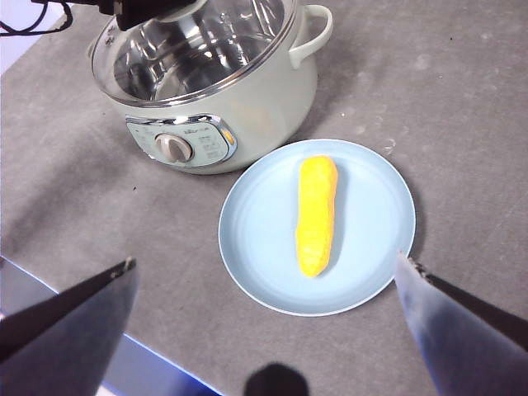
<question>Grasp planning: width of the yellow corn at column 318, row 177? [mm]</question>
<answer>Roughly 35 millimeters.</answer>
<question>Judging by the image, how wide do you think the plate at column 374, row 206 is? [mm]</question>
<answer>About 200 millimeters across.</answer>
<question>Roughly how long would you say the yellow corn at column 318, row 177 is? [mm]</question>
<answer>128 millimeters end to end.</answer>
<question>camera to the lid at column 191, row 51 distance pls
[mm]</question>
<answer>I'd estimate 523 millimeters.</answer>
